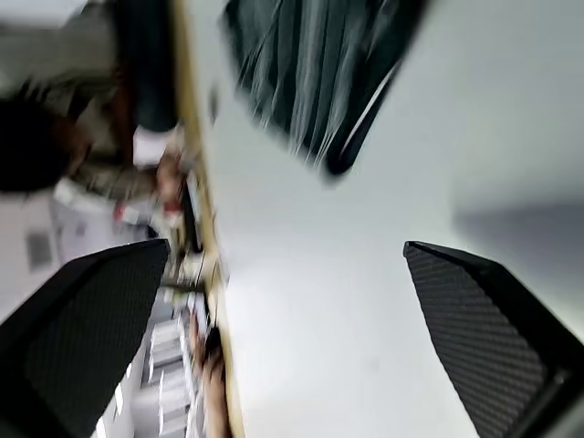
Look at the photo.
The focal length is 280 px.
[INFO] distance camera to the spot at pixel (340, 95) (millimetres): 140
[INFO] distance from the spot at pixel (123, 354) to the spot at pixel (328, 24) (millimetres): 163
[INFO] depth at the spot at pixel (328, 24) (millimetres): 138
[INFO] viewer distance to the spot at pixel (391, 37) (millimetres): 110
[INFO] the spot at pixel (123, 354)/the spot at pixel (97, 83) farther from lens: spot at pixel (97, 83)
[INFO] distance from camera to the spot at pixel (113, 67) (millimetres): 777
